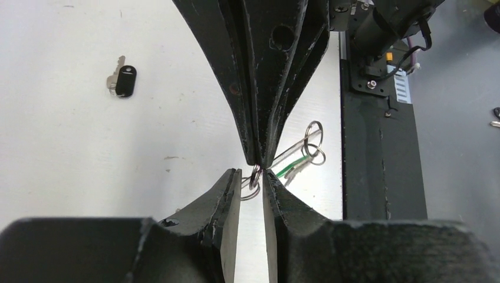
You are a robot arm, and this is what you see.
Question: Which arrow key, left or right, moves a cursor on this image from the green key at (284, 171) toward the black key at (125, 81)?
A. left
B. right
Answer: A

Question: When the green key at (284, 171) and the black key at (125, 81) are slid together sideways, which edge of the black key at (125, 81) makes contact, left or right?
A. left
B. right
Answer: B

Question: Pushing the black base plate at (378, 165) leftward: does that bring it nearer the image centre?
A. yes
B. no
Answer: A

